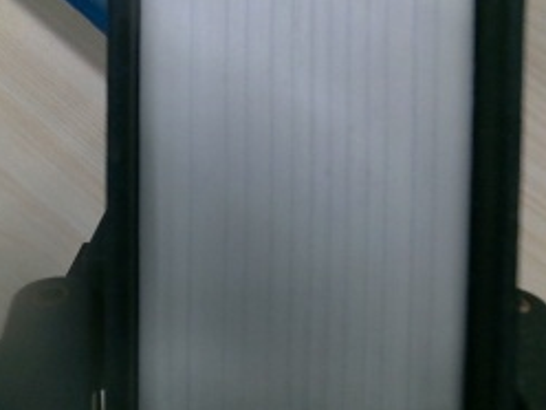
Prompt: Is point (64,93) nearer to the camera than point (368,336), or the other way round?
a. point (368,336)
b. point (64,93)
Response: a. point (368,336)

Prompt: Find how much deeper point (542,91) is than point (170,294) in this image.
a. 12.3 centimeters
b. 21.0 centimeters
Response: b. 21.0 centimeters

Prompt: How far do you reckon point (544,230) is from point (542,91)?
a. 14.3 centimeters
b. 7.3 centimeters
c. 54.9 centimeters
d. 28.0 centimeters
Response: b. 7.3 centimeters

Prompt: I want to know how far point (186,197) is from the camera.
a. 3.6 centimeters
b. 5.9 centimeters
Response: b. 5.9 centimeters

